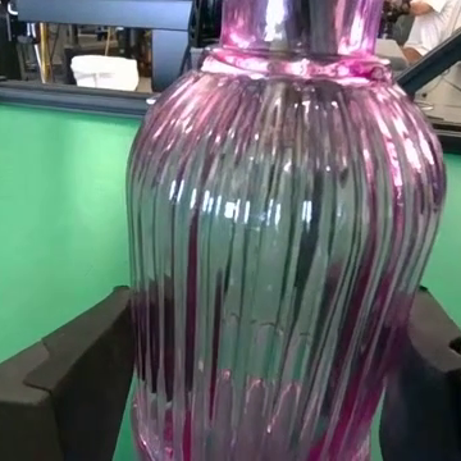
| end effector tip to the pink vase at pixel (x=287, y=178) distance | 5.2cm |
